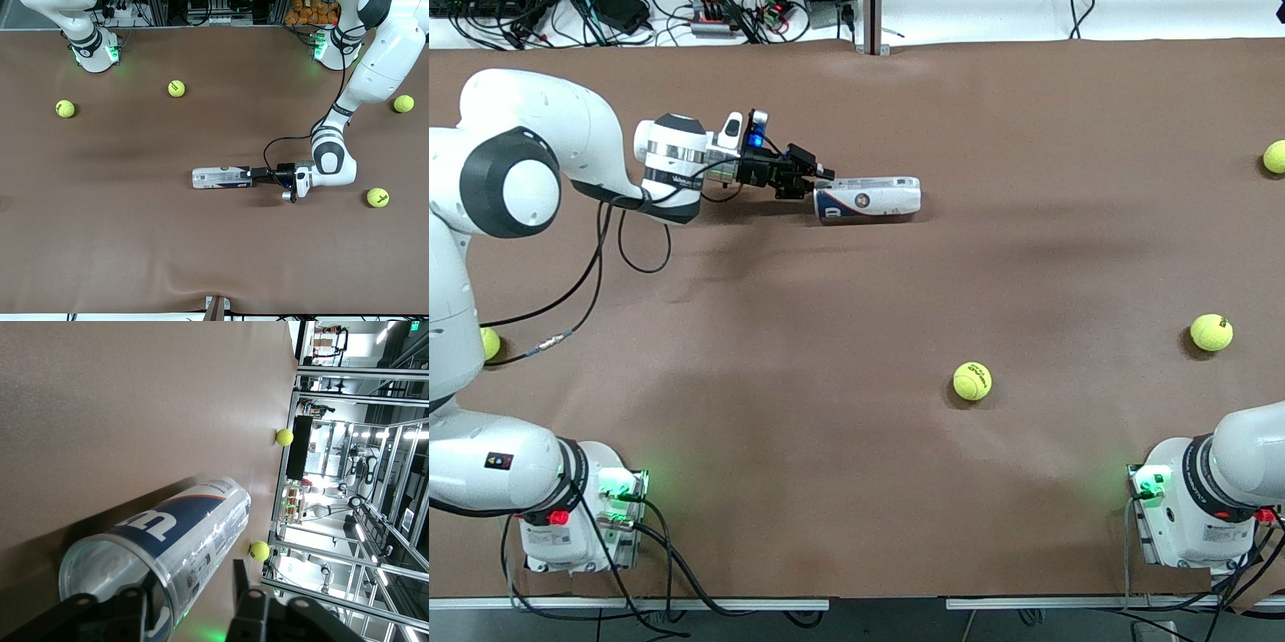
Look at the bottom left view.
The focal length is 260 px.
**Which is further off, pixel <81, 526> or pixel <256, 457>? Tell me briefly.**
Pixel <256, 457>.

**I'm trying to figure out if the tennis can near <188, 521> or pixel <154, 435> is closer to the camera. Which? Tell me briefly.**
Closer: the tennis can near <188, 521>

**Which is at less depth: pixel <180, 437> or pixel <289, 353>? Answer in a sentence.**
The closer one is pixel <180, 437>.

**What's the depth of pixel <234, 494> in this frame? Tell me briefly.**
0.266 metres or so.

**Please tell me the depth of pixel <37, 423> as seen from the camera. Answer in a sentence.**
It's roughly 0.122 metres from the lens.

